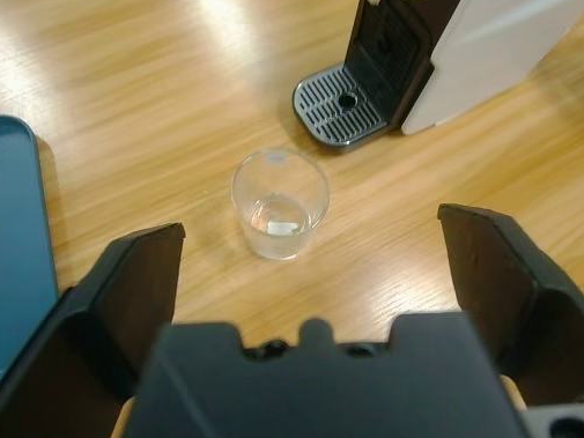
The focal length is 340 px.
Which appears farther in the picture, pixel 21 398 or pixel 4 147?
pixel 4 147

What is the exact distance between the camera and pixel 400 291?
1.016 ft

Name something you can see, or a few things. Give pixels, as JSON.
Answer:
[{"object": "glass", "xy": [281, 203]}]

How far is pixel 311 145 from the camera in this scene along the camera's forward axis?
35.9 centimetres

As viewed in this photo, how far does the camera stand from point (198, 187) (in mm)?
333

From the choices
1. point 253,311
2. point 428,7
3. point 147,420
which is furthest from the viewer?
point 253,311

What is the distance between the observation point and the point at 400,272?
0.32 meters

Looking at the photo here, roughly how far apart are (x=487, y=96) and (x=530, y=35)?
0.09 m

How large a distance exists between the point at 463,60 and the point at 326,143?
0.13m

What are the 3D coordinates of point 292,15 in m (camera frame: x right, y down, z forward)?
(0.001, -0.234, 0.419)

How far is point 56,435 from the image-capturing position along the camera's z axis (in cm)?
6.4

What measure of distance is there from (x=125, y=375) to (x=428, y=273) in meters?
0.29

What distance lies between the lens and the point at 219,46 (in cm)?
39.6

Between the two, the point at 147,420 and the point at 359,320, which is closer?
the point at 147,420

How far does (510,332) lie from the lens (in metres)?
0.08

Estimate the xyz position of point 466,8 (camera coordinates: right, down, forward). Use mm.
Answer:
(111, -133, 224)

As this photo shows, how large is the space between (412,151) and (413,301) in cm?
15.7

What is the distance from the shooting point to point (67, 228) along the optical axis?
1.020 feet
